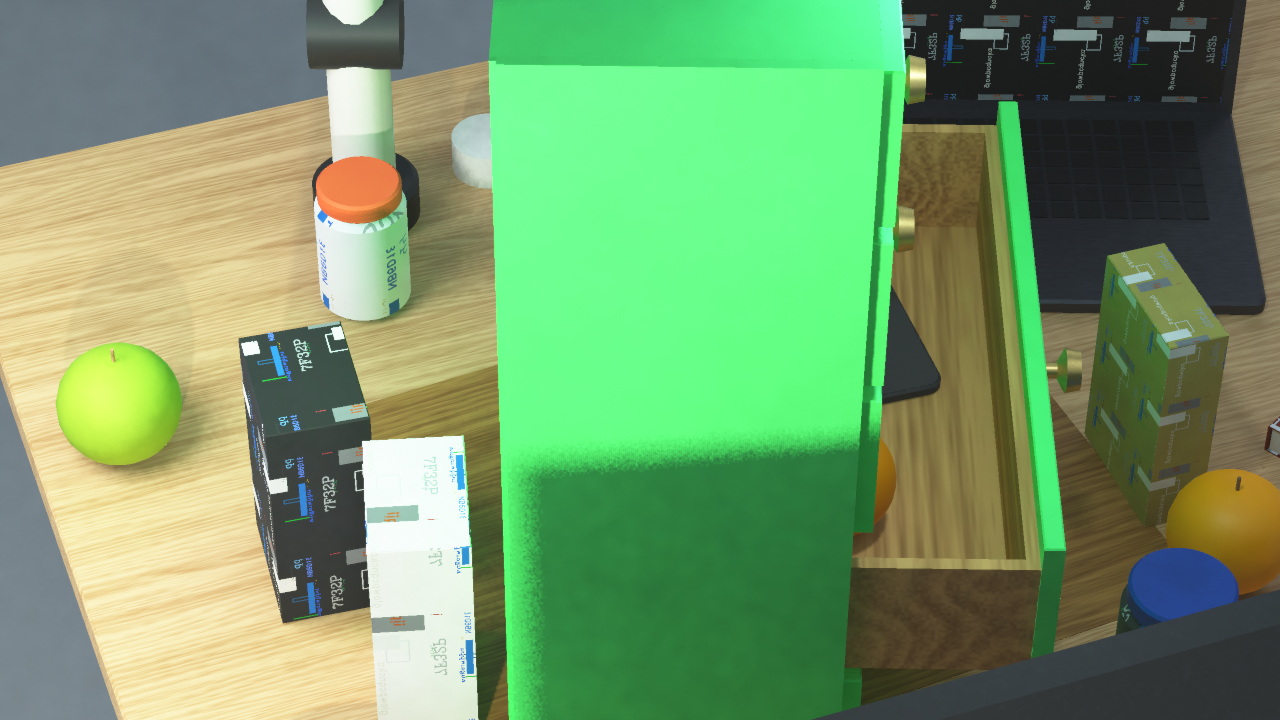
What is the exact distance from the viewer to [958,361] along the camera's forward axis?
7.044 ft

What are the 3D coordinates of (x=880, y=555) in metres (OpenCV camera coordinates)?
(0.142, 0.115, 2.021)

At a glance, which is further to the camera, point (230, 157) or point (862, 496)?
point (230, 157)

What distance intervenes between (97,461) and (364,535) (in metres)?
0.222

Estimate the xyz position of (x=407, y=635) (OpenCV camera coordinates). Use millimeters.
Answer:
(-136, 161, 2000)

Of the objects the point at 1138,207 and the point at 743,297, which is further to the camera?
the point at 1138,207

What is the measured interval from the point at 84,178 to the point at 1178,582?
88.4 cm

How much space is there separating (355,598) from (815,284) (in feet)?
1.683

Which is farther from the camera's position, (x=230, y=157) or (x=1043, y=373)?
(x=230, y=157)

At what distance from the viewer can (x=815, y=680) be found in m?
1.947

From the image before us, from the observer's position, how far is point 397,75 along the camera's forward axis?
13.432 ft

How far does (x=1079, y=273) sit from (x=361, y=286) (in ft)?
1.627

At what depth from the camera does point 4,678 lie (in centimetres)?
337.3

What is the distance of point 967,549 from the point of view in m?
2.025

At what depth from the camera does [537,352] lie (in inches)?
70.13

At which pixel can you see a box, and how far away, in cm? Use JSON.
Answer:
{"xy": [420, 578], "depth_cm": 196.9}

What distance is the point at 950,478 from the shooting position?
206.9 centimetres

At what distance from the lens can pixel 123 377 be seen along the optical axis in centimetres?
220.2
